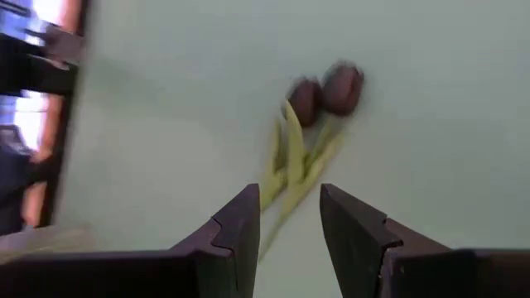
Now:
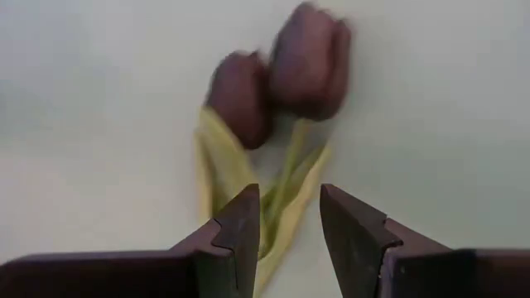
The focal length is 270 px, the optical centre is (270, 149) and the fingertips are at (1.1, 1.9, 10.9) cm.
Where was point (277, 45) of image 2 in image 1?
[326, 81]
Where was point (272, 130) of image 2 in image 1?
[316, 118]
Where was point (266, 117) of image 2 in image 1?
[314, 111]
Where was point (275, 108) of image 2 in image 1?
[319, 106]
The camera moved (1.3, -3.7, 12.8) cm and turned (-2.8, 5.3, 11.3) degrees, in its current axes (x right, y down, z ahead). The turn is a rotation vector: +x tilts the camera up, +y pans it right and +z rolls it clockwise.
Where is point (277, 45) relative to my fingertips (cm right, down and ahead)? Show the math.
Match in image 1: (326, 81)
Lens distortion: small, but the shift is too small to rely on once the turn is undone
Estimated depth ~ 11.8 cm
Right of the camera = (x - centre x) * depth / focal length = (277 - 270) * 11.8 / 270 = 0.3 cm
Down from the camera = (y - centre y) * depth / focal length = (45 - 149) * 11.8 / 270 = -4.5 cm
Offset = (right, down, depth) - fingertips = (0.3, -4.5, 11.8) - (1.1, 1.9, 10.9) = (-0.8, -6.4, 0.9) cm
Is that point where the fingertips would close? no
